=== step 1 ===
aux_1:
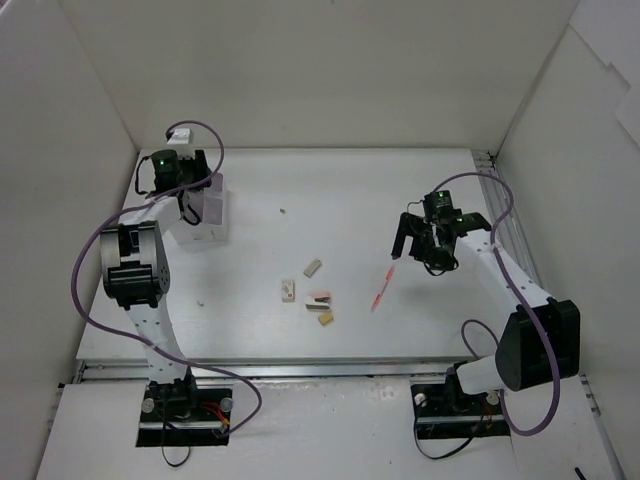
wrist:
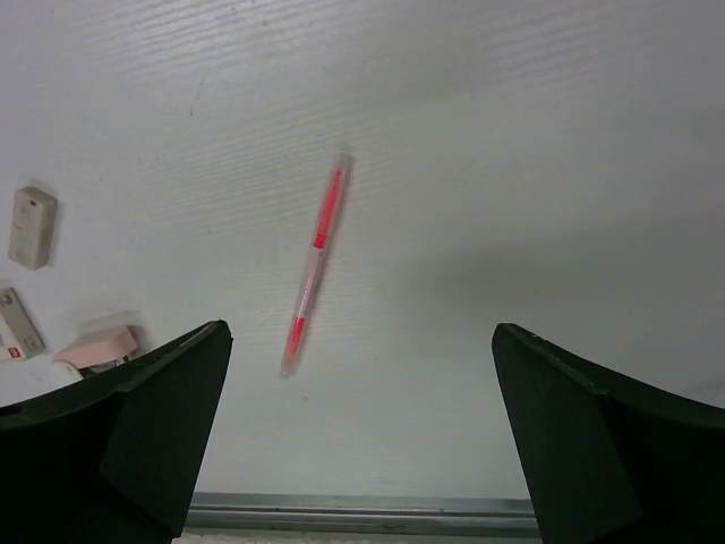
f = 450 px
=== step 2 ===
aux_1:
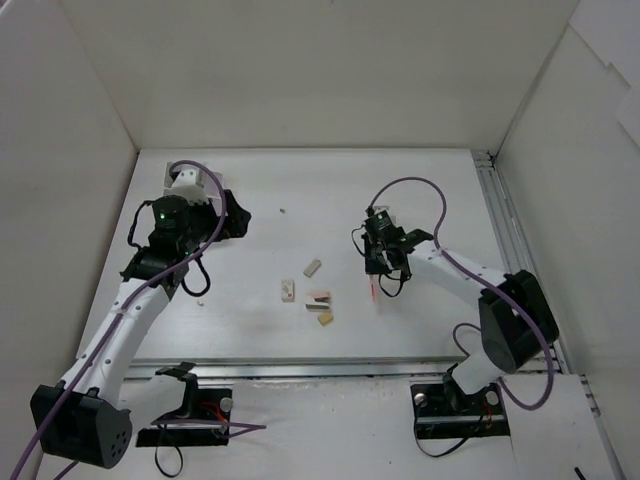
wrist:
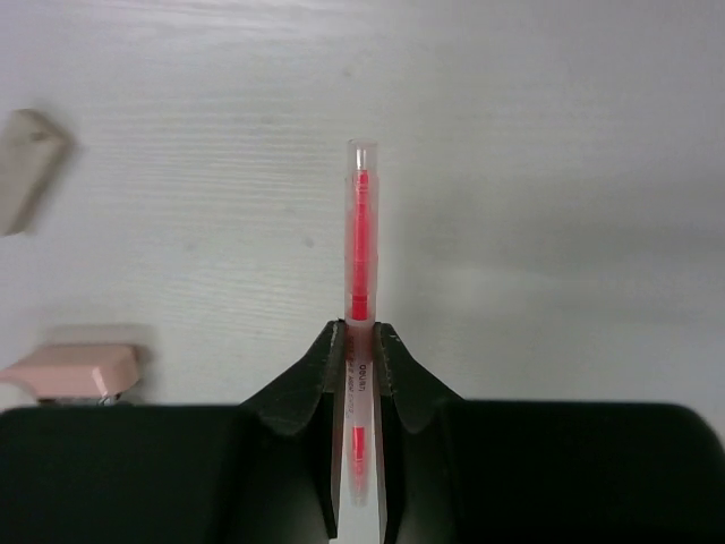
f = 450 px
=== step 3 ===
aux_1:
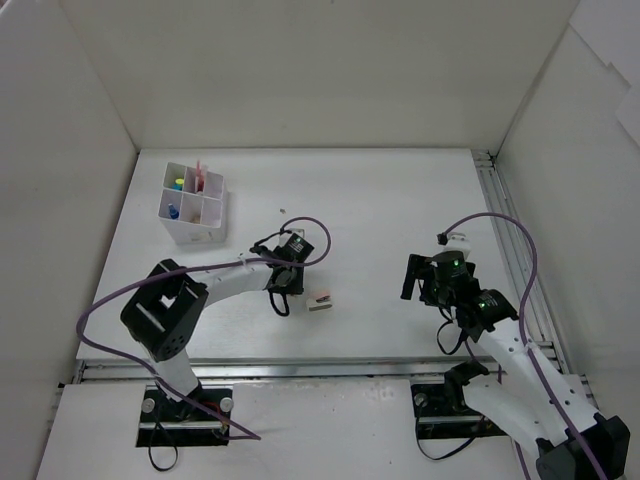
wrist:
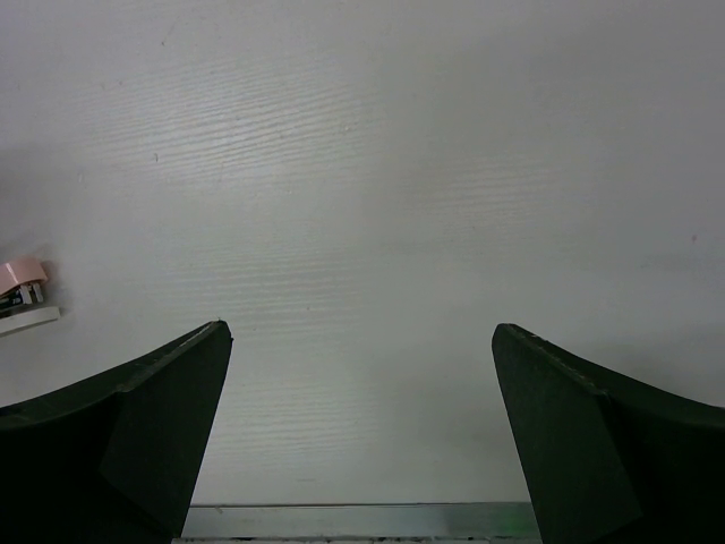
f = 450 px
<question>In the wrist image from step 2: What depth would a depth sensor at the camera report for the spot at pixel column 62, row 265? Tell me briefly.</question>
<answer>20.3 cm, roughly.</answer>
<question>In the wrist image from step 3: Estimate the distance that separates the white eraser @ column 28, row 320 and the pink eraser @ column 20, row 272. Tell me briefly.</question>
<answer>My estimate is 2.9 cm.</answer>
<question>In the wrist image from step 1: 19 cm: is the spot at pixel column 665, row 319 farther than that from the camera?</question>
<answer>Yes</answer>
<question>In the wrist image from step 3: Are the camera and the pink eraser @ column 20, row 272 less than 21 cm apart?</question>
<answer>No</answer>
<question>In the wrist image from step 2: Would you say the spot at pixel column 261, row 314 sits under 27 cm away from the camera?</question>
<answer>Yes</answer>
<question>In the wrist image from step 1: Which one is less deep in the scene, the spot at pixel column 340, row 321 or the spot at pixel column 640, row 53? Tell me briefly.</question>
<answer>Pretty sure it's the spot at pixel column 640, row 53.</answer>
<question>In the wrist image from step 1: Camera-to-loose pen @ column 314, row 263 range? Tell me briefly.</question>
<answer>It's 26.4 cm away.</answer>
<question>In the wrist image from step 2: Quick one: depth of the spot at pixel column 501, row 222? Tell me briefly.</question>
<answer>About 17.8 cm.</answer>
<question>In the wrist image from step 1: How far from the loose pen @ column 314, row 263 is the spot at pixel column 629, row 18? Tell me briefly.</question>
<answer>Looks like 19.2 cm.</answer>
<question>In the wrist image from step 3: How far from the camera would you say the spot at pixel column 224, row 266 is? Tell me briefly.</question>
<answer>26.8 cm from the camera.</answer>
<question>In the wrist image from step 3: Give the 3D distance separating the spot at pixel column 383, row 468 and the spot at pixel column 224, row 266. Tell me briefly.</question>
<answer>The distance is about 15.2 cm.</answer>
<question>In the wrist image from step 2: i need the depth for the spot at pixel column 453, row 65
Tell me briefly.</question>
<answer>It's 16.1 cm away.</answer>
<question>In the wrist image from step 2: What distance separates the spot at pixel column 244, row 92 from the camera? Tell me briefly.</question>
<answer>Around 17.0 cm.</answer>
